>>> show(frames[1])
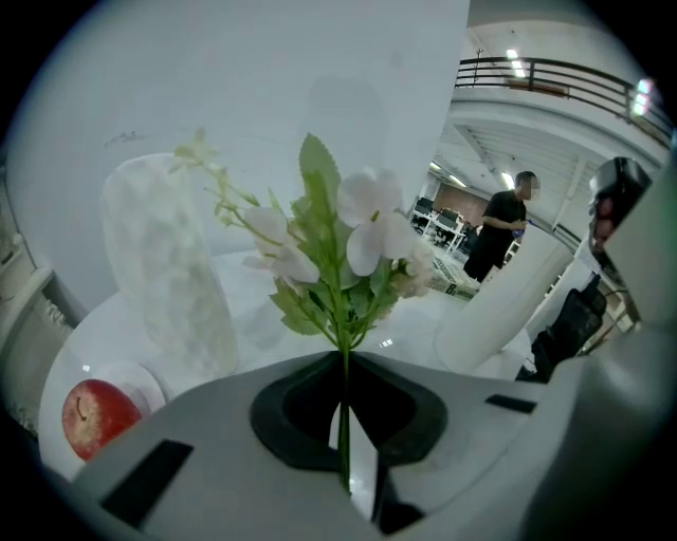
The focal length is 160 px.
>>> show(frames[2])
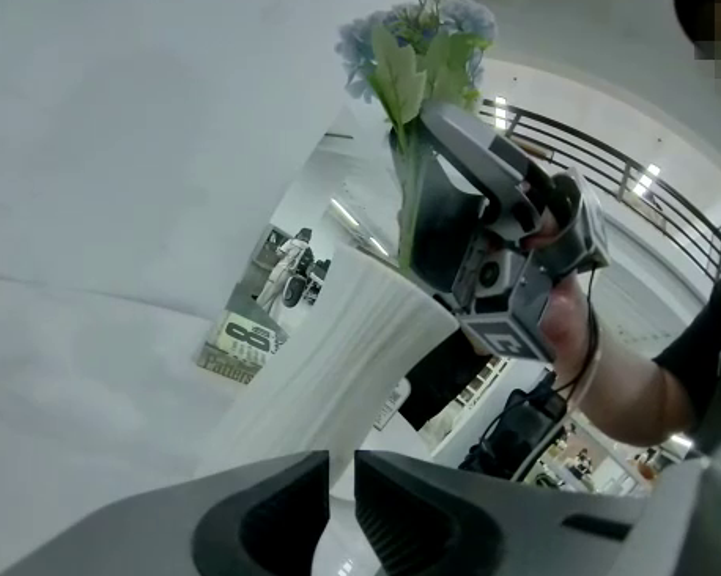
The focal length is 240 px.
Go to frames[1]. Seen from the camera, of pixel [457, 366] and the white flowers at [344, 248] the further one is pixel [457, 366].
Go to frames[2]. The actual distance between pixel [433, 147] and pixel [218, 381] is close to thirty-seven centimetres.
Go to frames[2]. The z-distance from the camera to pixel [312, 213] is four hundred ten centimetres.
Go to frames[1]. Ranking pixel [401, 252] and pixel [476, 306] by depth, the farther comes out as pixel [476, 306].
